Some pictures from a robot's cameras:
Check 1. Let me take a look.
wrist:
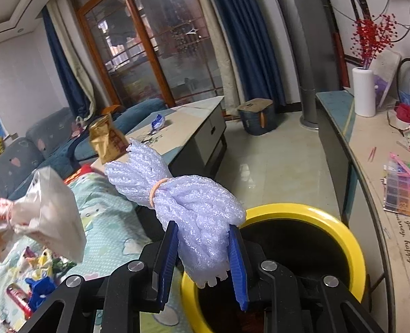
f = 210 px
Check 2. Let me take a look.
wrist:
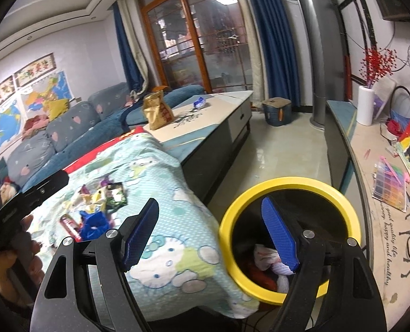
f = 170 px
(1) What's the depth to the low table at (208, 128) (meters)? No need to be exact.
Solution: 0.9 metres, roughly.
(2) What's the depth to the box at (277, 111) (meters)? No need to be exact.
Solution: About 1.5 metres from the camera.
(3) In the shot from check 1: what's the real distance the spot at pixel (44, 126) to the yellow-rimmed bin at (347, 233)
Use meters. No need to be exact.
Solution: About 3.3 metres apart.
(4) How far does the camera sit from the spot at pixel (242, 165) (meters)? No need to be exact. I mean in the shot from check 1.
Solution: Roughly 1.4 metres from the viewpoint.
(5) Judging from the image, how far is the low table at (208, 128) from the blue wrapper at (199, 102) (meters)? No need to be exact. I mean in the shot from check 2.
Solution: About 0.5 metres.
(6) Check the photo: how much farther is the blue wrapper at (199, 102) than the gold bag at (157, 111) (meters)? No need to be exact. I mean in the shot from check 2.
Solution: 0.2 metres farther.
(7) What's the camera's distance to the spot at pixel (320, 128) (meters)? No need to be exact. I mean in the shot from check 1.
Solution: It's roughly 1.1 metres from the lens.
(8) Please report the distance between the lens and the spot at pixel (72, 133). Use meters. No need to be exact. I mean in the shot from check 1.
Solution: Close to 2.6 metres.
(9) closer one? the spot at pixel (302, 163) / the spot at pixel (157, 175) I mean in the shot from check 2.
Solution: Looks like the spot at pixel (157, 175).
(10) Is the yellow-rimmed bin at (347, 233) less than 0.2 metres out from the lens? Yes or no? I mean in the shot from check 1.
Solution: no
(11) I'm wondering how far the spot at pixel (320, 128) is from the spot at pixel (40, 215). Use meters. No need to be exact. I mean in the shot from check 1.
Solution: Around 1.3 metres, point to point.
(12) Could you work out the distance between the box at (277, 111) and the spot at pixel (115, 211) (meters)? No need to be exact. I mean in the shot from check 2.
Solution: The distance is about 1.6 metres.
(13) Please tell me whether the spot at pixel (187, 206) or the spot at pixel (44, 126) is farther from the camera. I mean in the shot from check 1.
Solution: My answer is the spot at pixel (44, 126).
